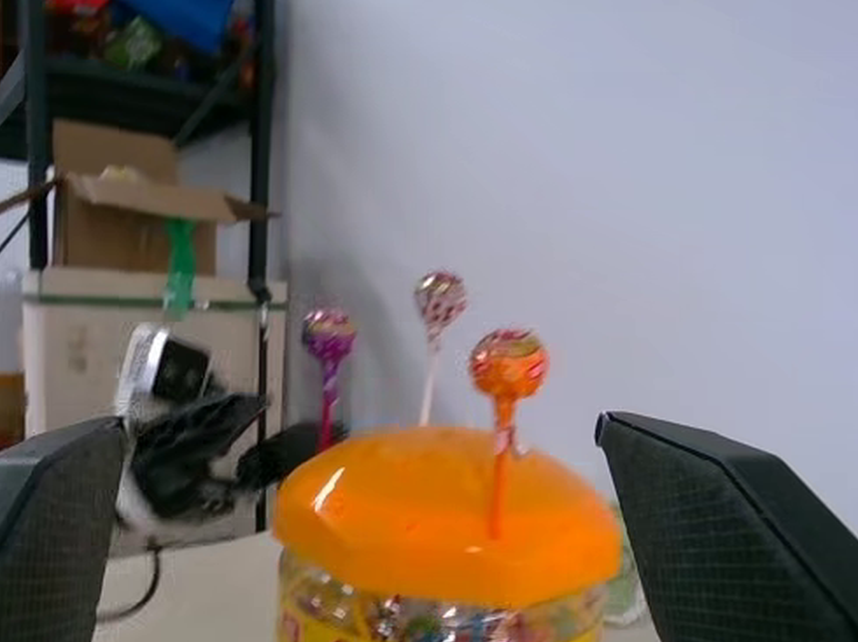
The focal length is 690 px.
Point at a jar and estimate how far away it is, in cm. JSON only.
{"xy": [438, 637], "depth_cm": 25.1}
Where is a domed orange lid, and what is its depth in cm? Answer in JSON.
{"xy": [387, 509], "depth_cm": 26.2}
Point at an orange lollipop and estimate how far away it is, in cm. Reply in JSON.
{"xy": [508, 357], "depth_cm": 23.8}
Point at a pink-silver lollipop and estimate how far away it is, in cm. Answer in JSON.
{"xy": [330, 331], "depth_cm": 33.7}
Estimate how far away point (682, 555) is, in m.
0.080
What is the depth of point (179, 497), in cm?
35.8
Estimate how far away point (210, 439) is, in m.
0.350
